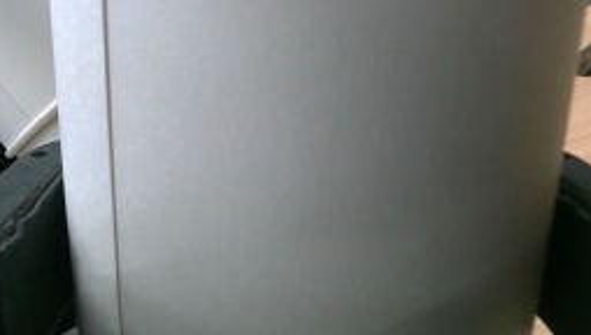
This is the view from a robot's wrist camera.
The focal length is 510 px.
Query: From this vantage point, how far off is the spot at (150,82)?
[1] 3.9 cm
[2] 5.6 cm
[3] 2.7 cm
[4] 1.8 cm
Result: 2
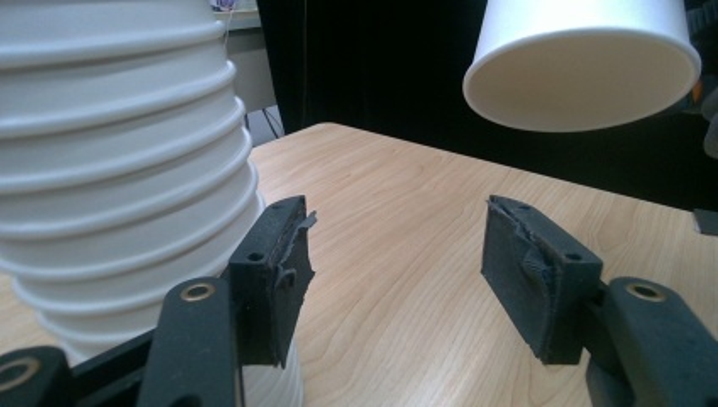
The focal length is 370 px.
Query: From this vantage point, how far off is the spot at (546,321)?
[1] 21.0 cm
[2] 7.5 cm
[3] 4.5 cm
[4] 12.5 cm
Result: 2
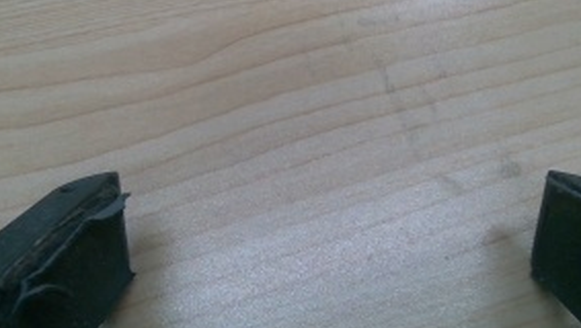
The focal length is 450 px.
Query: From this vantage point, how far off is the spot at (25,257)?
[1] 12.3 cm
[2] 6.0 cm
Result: 2
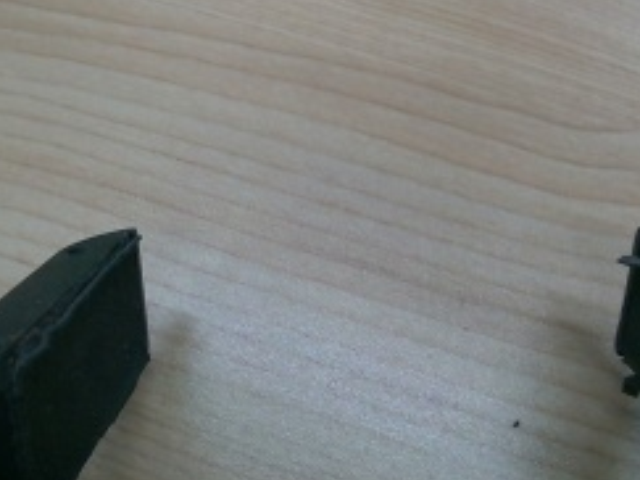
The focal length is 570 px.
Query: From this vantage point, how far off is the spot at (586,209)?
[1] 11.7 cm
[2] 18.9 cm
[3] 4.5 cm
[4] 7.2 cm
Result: 1
